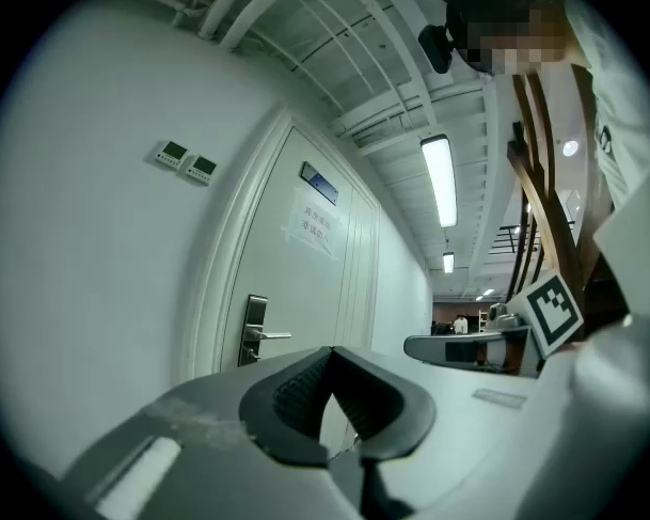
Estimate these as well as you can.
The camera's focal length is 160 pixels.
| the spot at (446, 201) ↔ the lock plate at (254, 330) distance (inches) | 70 |
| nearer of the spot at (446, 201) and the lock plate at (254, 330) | lock plate at (254, 330) |
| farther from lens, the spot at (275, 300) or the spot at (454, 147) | spot at (454, 147) |
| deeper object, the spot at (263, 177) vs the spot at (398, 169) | spot at (398, 169) |
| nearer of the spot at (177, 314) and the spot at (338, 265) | spot at (177, 314) |
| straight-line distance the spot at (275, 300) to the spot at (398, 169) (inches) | 63 |
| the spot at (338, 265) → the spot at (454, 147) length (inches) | 56 |
